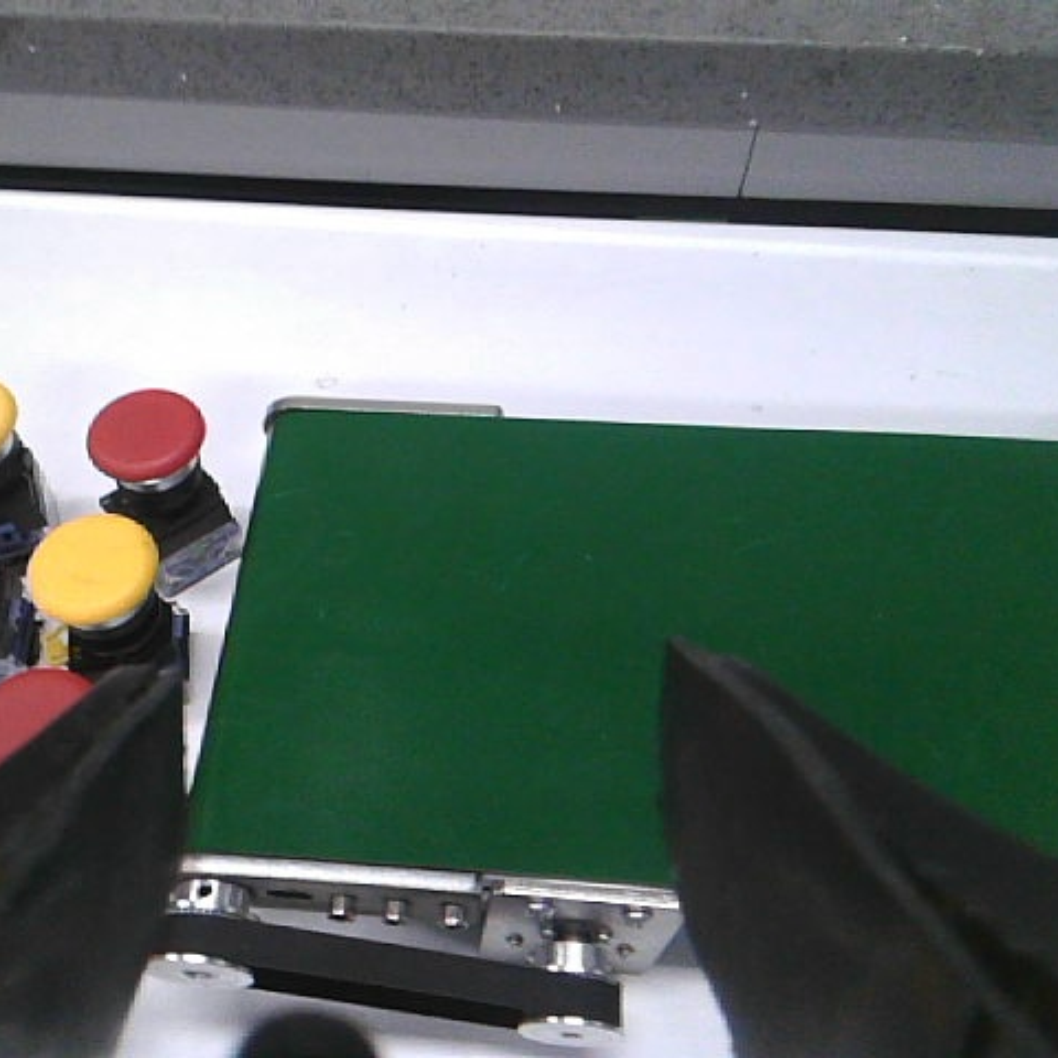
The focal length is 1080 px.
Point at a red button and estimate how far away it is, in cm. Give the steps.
Position in the image: (148, 430)
Edge pixels: (89, 436), (203, 436)
Size in pixels = 203 − 89 = 114 px
Actual size ≈ 3.7 cm
Distance = focal length × actual size ÷ size in pixels = 1080 × 3.7 ÷ 114 = 35.1 cm
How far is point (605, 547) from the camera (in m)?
0.332
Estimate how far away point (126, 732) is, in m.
0.104
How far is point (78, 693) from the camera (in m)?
0.101
